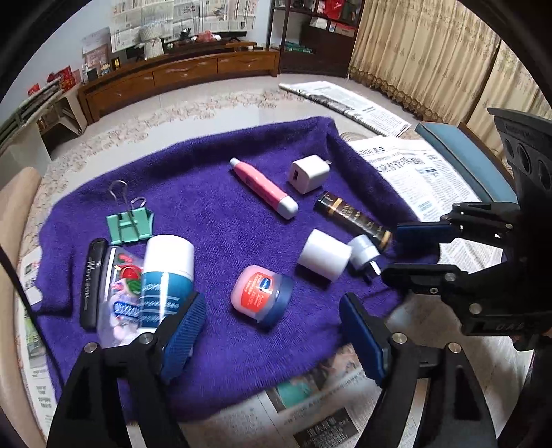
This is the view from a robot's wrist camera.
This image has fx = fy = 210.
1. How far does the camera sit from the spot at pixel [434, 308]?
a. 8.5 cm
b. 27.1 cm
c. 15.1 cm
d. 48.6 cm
c.
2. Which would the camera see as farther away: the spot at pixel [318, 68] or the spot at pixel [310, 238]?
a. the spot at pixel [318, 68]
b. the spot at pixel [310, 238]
a.
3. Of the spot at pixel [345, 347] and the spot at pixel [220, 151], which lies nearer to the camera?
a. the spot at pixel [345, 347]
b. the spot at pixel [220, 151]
a.
